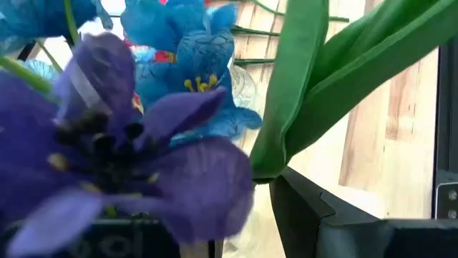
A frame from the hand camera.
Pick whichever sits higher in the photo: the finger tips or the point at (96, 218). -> the finger tips
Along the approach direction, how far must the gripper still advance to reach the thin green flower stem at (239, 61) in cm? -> 27.9
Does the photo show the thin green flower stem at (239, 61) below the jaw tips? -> no
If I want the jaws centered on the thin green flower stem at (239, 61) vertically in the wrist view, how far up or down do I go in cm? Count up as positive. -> 3.3
